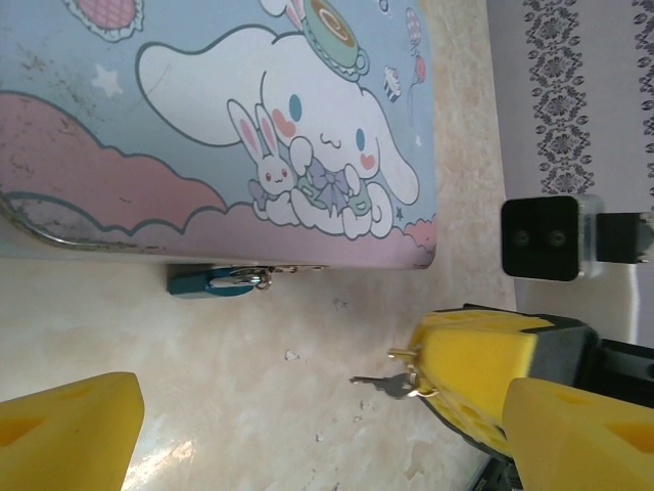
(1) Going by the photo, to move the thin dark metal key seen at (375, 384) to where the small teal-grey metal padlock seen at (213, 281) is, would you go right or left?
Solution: left
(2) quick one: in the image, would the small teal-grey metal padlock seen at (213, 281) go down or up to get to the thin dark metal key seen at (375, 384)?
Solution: down
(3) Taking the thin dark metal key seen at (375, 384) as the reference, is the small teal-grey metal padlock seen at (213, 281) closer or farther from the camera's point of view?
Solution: closer
